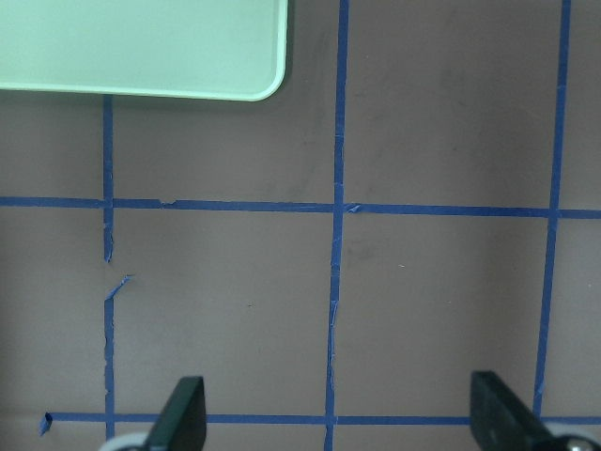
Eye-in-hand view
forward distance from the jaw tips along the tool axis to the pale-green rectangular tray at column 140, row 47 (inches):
12
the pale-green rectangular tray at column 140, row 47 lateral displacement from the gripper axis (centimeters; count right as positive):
-18
